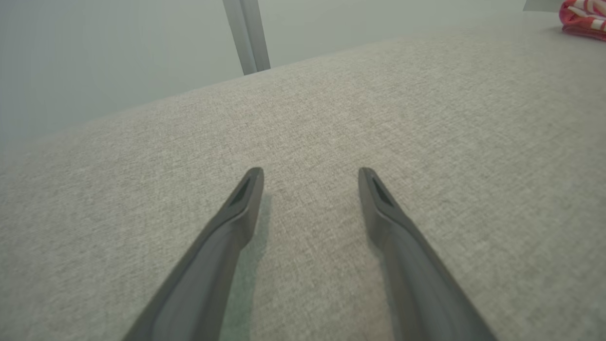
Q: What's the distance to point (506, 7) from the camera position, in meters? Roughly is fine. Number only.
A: 0.68
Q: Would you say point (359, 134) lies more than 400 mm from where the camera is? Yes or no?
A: no
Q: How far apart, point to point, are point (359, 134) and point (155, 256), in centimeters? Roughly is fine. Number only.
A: 14
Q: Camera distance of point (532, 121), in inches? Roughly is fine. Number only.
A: 6
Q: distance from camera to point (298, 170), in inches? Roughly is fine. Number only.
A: 6
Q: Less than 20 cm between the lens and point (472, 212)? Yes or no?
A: yes
